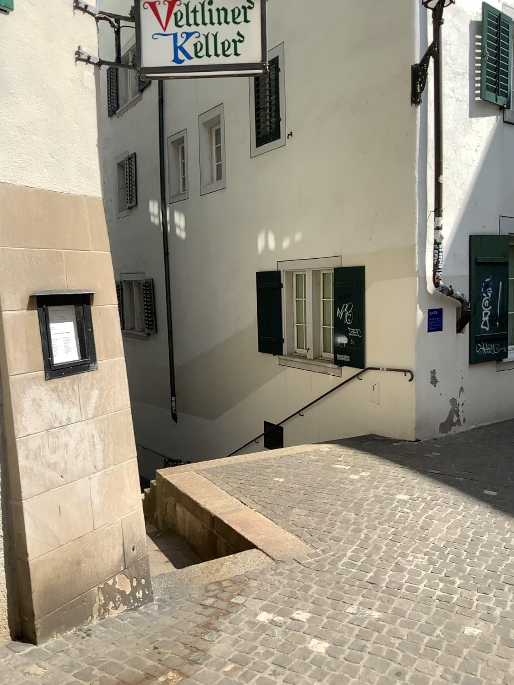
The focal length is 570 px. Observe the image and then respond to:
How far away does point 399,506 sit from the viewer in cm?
476

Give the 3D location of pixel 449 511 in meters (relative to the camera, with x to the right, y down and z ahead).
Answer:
(1.54, 1.37, 4.59)

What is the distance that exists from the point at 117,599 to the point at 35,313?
1654 millimetres

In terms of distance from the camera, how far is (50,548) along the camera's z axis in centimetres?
287

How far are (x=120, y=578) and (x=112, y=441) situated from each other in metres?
0.77

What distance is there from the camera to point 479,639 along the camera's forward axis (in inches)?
116

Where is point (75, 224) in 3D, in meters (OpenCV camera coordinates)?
(-0.98, -0.62, 3.05)

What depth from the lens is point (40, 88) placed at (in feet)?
9.32

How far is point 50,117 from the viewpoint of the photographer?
9.52 feet

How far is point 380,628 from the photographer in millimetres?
3023

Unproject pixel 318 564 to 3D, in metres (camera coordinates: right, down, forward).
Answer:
(0.41, 1.50, 3.83)

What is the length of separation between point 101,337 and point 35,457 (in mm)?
747

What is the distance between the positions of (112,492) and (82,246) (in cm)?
138

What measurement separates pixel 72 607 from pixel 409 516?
8.72ft

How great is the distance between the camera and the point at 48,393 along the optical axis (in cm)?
287

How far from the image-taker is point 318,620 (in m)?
3.10

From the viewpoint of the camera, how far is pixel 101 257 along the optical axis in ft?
10.5

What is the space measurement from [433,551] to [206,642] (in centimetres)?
178
